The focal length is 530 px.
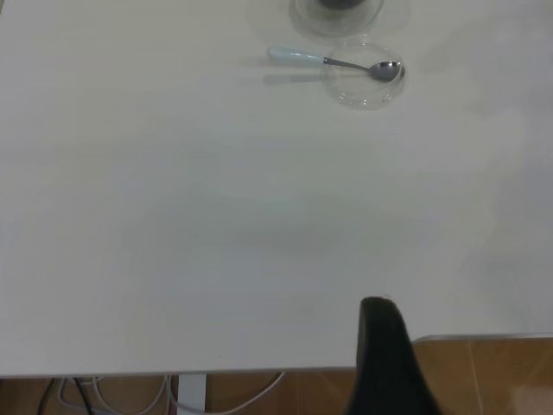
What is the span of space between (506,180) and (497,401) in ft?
2.974

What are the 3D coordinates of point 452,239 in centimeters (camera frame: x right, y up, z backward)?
(16.1, -2.5, -50.3)

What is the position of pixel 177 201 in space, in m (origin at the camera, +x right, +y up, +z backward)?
(-0.103, 0.012, -0.522)

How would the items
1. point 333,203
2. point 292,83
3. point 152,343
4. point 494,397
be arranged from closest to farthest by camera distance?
point 152,343 < point 333,203 < point 292,83 < point 494,397

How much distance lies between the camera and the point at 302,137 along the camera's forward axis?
55.1cm

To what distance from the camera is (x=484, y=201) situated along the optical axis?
0.519 m

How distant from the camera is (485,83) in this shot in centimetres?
57.6

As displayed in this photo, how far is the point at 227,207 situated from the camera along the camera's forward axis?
51.9cm

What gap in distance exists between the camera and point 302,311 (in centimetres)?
47.7

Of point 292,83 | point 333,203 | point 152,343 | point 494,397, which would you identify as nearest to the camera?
point 152,343

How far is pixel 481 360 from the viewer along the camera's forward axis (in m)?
1.288

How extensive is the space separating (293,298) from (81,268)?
19.8cm

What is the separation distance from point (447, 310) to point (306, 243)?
0.140 meters

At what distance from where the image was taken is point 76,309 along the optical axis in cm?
47.9

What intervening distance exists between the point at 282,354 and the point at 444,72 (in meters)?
0.352

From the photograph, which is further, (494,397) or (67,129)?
(494,397)

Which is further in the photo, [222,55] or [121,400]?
[121,400]

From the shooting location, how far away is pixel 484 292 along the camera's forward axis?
1.585ft

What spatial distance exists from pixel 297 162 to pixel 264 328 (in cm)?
17.1

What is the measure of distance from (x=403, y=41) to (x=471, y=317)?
31.6 cm

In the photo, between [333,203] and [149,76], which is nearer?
[333,203]

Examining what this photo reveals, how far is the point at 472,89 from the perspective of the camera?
1.882 feet

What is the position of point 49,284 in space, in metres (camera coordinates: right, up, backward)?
(-0.213, -0.065, -0.488)
